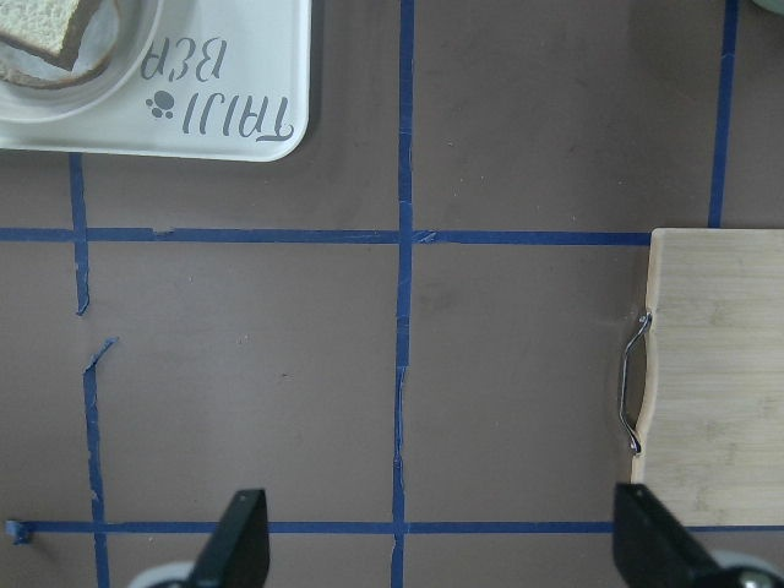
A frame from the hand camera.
Prompt: Left or right: where is the tray at [218, 88] relative to the jaws?
Response: Left.

Prompt: Along the gripper frame's vertical axis, how far is the tray at [218, 88] from where the gripper points in meters?
Response: Up by 0.184 m.

Prompt: How far ahead of the fingertips is the tray at [218, 88], measured along the gripper's pointing direction in meters?
Response: 0.271 m.

